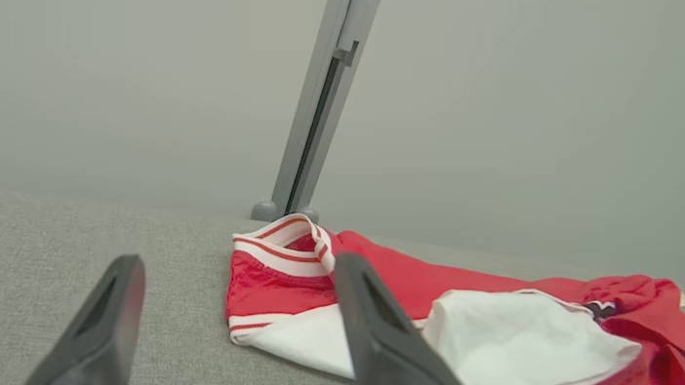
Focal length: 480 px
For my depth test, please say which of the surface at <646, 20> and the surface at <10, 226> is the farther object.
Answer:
surface at <646, 20>
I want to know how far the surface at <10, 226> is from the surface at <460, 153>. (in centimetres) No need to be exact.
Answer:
68
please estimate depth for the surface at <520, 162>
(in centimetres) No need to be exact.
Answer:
86
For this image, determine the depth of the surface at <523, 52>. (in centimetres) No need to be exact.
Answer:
78
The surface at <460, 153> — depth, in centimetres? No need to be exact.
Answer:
83
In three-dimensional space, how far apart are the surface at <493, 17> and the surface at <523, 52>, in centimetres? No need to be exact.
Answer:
8
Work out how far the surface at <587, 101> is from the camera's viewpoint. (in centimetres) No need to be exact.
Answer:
85
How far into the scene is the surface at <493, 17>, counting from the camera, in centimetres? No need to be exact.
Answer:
74
